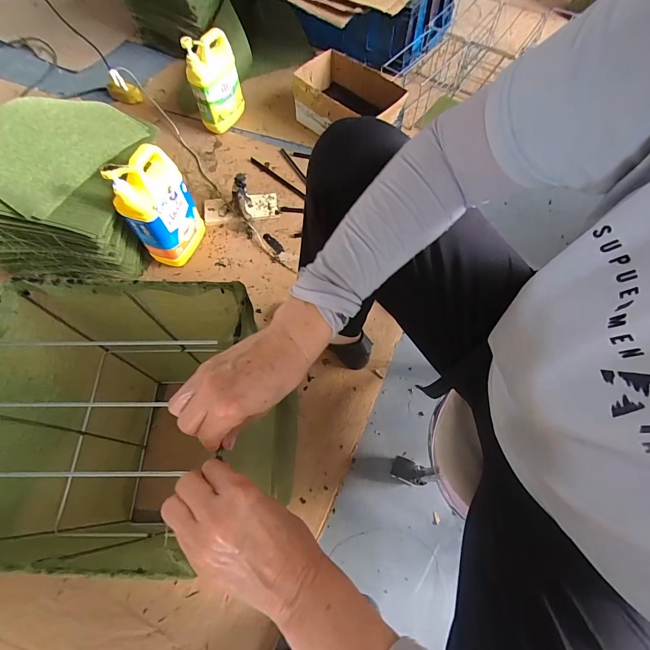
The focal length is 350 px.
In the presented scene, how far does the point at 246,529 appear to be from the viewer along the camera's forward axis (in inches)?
9.44

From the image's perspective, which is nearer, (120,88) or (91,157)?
(91,157)

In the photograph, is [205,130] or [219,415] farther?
[205,130]

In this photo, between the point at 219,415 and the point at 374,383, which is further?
the point at 374,383

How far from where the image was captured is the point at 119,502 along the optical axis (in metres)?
0.68

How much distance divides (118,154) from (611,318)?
89.0 centimetres

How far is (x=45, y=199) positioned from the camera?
69.5 cm

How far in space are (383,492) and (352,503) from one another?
0.06 meters

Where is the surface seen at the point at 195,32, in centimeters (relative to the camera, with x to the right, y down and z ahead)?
(-41.0, -93.0, 111.6)

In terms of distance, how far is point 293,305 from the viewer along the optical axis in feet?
1.00

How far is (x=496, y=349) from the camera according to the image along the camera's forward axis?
13.05 inches

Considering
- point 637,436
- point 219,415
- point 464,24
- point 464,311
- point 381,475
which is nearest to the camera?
point 637,436

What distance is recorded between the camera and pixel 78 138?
75.1cm

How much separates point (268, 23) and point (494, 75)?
2.423ft

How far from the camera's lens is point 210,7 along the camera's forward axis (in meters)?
1.06

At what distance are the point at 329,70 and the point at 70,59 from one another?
35.82 inches

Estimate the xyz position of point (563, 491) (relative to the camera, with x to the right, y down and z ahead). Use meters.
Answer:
(0.173, 0.121, 0.255)

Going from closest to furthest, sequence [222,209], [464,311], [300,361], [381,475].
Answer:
[300,361], [464,311], [381,475], [222,209]

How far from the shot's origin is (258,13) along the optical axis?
1094mm

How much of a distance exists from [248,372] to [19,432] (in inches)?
13.73

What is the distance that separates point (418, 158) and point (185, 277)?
27.65 inches

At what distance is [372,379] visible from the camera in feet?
2.48

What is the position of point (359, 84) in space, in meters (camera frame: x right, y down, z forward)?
(0.101, -0.698, 1.017)
